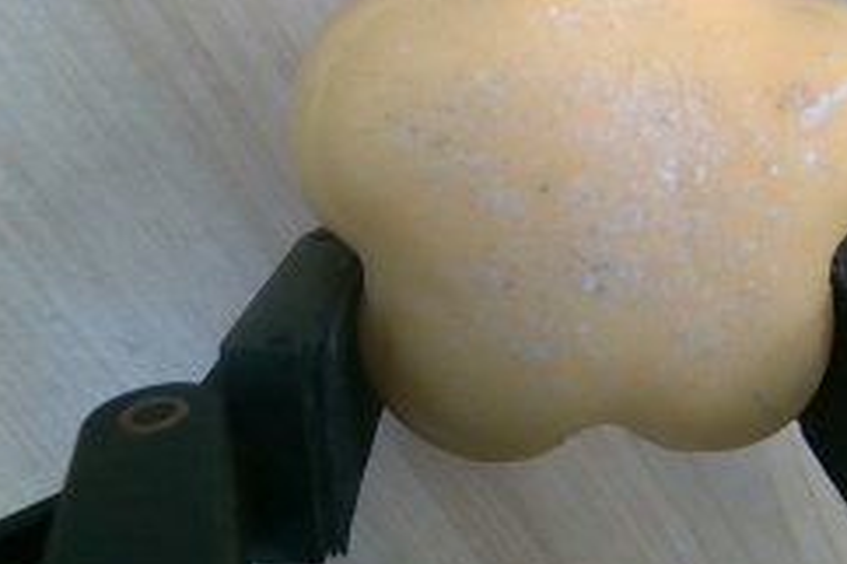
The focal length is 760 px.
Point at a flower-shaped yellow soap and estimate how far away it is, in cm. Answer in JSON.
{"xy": [603, 120], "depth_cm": 6.8}
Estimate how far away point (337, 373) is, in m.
0.071
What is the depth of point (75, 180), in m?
0.116
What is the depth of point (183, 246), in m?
0.119
